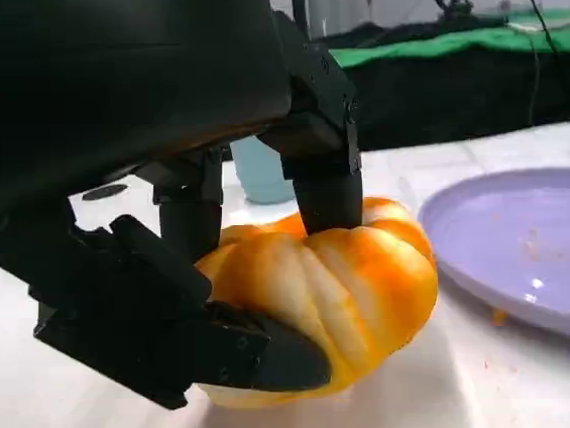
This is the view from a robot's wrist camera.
The plate at (534, 244) vs the bread at (333, 282): how much deeper into the scene is the first? (in millimetres) Digits only.
=> 125
What's the distance between the plate at (534, 244) and the bread at (333, 282)? (in millimetres) Digits only.
=> 193
Point (449, 305) is how far from the camera? (in millimetres) Digits only.
=> 220
In the actual world, point (328, 268) is how far from point (1, 366)? (in millimetres) Digits only.
=> 214
Give me the depth of point (468, 148). (in millimetres) Digits only.
=> 484
Please verify whether the lens is less than 100 millimeters from point (1, 366).
=> no
